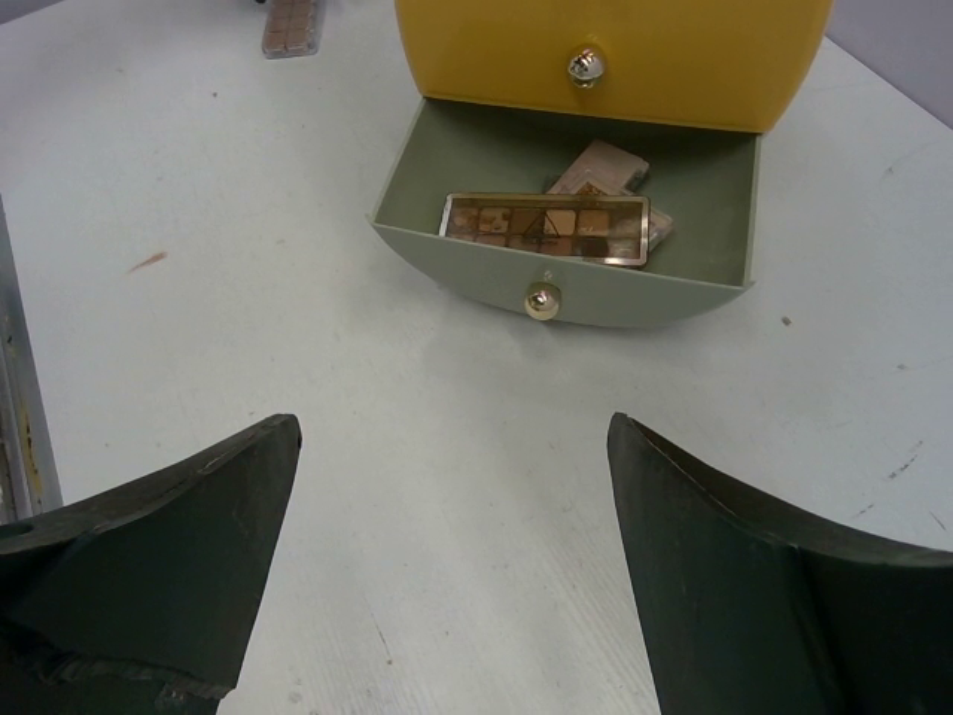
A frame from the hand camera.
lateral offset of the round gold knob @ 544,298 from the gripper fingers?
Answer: Right: 4.5 centimeters
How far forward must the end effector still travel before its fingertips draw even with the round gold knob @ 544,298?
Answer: 17.0 centimeters
